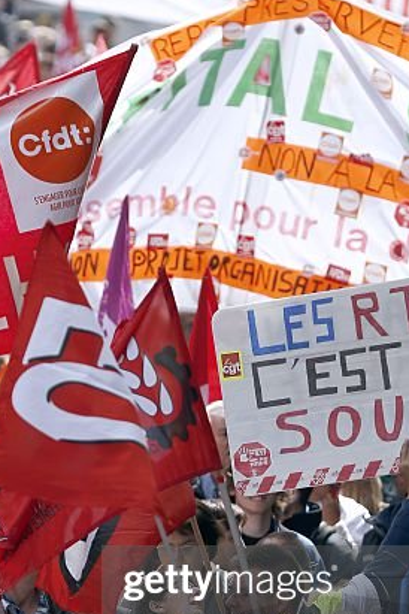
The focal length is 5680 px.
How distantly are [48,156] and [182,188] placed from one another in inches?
170

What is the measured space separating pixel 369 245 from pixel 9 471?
5.31 m

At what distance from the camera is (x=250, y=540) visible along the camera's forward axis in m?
15.2

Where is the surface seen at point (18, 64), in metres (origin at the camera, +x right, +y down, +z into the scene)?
(-0.77, -1.01, 23.64)

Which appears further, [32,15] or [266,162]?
[32,15]

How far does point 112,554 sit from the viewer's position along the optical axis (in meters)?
13.6

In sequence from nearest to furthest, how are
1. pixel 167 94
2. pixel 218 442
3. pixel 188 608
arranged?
1. pixel 188 608
2. pixel 218 442
3. pixel 167 94

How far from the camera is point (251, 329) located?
1449 centimetres

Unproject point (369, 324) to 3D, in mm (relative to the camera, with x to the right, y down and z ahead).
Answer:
(428, 46, 14719)

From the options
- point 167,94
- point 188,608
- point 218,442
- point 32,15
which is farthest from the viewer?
point 32,15

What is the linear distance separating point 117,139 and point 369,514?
10.5 feet

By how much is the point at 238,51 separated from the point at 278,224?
2.78 ft

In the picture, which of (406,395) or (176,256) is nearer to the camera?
(406,395)

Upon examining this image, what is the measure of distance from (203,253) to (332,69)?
0.74 meters

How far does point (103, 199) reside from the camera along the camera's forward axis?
19045mm

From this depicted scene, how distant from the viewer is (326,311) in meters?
14.7

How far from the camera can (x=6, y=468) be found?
43.0ft

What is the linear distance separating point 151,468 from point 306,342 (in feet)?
5.79

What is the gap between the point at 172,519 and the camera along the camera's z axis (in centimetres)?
1384

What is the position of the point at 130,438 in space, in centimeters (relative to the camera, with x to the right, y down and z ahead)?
(-17, 30, 1292)

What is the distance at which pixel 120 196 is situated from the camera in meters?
19.1

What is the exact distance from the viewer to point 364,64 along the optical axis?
1873 cm

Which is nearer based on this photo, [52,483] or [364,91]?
[52,483]
